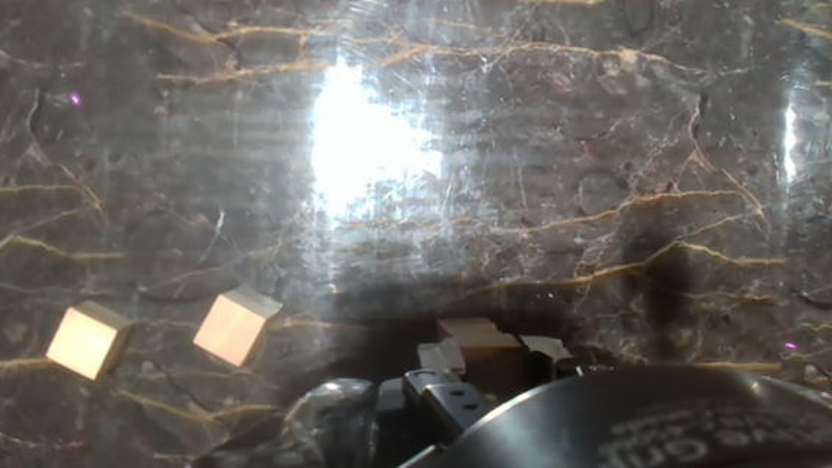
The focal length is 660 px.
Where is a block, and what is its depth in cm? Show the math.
Position in the image: (89, 341)
Endpoints: (60, 326), (118, 353)
Span in pixels = sqrt((118 - 60)^2 + (353 - 326)^2) = 64 px
True span: about 2.2 cm
Depth = focal length * true span / span in pixels = 660 * 2.2 / 64 = 22.7 cm
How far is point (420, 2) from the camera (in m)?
0.260
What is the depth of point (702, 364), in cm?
26.0
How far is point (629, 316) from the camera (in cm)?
25.9
